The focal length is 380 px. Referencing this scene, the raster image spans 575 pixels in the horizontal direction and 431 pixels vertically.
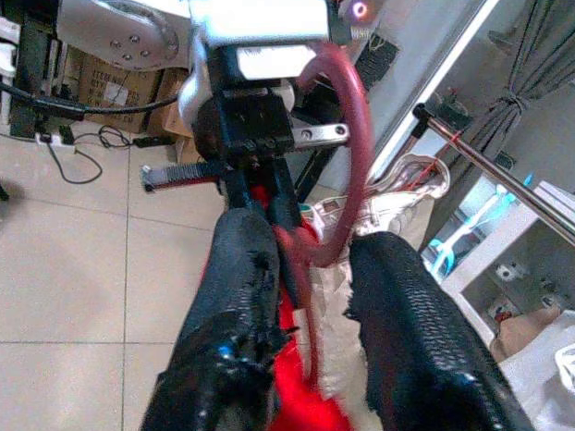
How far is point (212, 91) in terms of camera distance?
158 mm

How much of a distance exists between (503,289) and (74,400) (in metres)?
1.097

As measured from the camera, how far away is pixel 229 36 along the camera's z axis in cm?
12.6

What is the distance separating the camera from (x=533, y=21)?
119.3cm

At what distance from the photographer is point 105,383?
0.887m

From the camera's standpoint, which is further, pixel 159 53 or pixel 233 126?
pixel 159 53

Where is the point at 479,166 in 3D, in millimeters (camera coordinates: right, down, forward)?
(349, -90, 667)

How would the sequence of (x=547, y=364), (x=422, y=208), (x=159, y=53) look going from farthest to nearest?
(x=422, y=208)
(x=547, y=364)
(x=159, y=53)

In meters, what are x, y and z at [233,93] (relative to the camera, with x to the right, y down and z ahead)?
(-0.023, -0.051, 0.154)

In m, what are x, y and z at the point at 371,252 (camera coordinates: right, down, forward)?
(0.019, 0.008, 0.085)

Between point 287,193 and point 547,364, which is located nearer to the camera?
point 287,193

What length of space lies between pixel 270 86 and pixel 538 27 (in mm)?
1439

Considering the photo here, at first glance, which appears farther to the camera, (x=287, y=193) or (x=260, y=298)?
(x=287, y=193)

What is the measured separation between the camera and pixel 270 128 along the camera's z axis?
0.523ft

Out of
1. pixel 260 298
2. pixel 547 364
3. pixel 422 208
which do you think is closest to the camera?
pixel 260 298

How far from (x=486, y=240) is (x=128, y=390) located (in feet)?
3.248

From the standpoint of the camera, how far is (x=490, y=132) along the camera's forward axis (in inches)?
47.88

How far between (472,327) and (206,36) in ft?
0.394

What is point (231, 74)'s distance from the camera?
0.444 ft

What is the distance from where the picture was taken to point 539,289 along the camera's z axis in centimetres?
95.4

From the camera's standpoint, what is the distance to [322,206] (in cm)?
82.6

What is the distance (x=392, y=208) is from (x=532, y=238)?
1.726ft

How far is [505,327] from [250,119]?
2.250 ft
